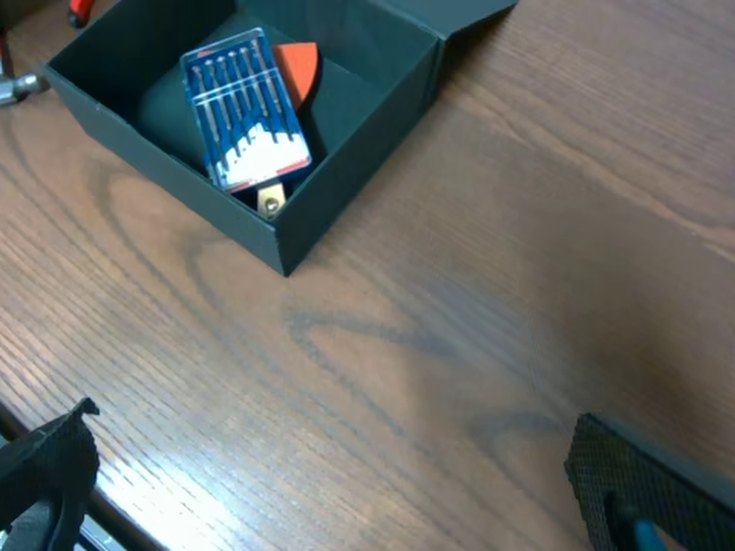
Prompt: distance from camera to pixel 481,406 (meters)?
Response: I'd estimate 0.329 m.

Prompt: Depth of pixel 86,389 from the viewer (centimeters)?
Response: Estimated at 31.0 cm.

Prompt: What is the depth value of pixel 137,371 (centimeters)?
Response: 31.7 cm.

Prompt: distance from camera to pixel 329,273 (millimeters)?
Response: That's 354 mm.

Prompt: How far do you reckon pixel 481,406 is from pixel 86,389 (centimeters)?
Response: Somewhere around 25.8 cm.

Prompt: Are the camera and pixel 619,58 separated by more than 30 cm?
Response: Yep.

